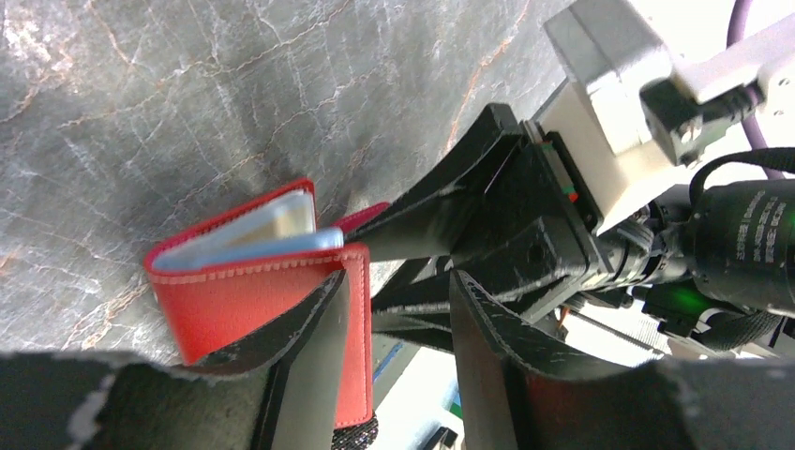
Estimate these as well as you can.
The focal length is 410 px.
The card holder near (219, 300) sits 2.6 inches from the gripper's fingertips.
